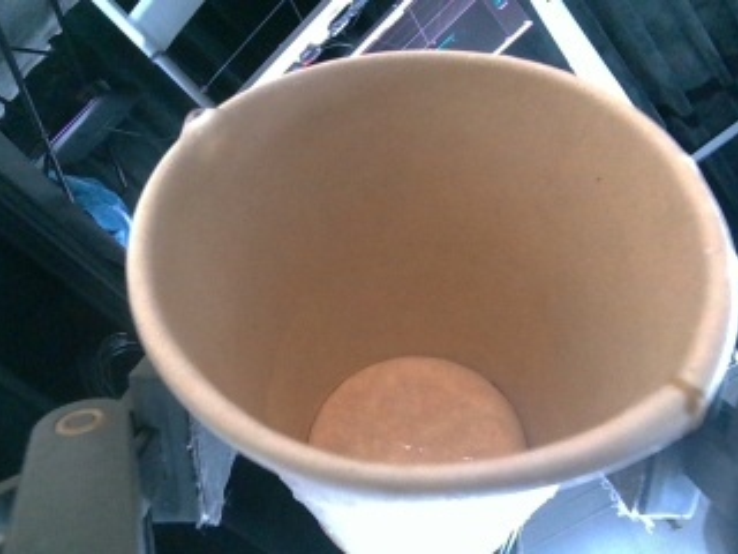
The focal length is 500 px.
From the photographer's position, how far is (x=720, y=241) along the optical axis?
6.3 centimetres

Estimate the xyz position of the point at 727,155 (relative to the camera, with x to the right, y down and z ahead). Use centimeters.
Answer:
(139.7, -47.2, 196.7)

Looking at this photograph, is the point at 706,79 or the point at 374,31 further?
the point at 706,79

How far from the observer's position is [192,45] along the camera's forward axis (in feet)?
6.15

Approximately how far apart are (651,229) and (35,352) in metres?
1.28

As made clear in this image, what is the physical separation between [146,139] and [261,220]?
216.0 cm

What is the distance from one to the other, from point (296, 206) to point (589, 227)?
5.5 centimetres

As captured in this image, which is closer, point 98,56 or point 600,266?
point 600,266

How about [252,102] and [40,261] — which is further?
[40,261]

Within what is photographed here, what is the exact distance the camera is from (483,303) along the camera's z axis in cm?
13.5

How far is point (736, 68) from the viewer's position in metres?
1.86

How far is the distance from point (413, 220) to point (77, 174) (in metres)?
2.02

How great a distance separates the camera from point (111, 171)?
1.94 metres

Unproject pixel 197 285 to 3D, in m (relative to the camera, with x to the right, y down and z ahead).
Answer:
(-0.028, 0.001, 0.080)

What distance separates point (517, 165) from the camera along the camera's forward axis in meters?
0.10

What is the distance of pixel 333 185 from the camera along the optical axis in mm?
106

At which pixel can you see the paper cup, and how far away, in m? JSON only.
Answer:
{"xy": [425, 301], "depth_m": 0.146}

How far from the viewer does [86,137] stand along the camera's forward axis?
1.66 meters
